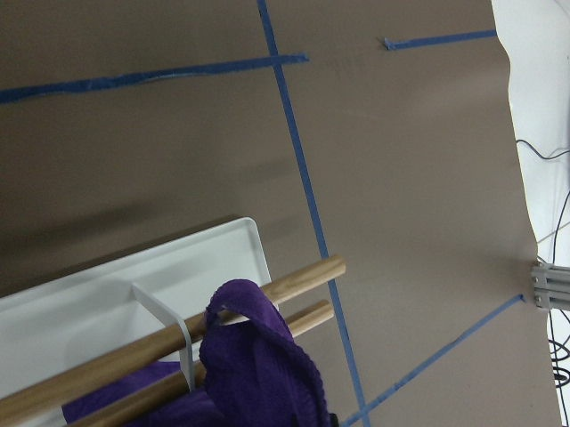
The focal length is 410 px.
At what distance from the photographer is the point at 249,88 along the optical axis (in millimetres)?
410

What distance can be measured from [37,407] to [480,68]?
64.7 cm

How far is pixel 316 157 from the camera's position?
0.45 metres

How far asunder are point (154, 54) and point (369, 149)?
0.843 ft

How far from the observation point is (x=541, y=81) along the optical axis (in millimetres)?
889

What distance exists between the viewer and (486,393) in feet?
2.01

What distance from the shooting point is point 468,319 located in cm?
59.0

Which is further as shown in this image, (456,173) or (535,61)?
(535,61)

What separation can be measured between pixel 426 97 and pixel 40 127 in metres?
0.44

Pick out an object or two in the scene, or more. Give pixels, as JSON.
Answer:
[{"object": "white support", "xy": [163, 310]}]

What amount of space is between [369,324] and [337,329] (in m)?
0.05

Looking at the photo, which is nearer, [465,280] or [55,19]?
[55,19]

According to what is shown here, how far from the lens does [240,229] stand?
403 mm

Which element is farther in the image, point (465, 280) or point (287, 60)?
point (465, 280)

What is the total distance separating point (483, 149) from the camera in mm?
605

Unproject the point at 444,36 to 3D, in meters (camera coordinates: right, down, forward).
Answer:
(0.216, -0.244, 0.560)

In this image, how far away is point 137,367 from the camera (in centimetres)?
21.5

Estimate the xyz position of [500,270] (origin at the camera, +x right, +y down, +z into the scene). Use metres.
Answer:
(0.328, 0.084, 0.630)
